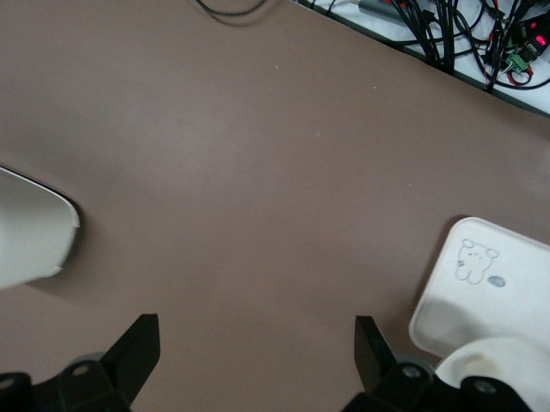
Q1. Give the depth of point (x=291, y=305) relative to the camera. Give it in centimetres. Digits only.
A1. 53.0

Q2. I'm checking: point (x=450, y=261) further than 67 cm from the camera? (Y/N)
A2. N.

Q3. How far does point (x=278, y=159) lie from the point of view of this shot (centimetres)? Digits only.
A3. 52.4

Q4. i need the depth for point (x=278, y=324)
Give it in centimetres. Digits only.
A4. 53.2

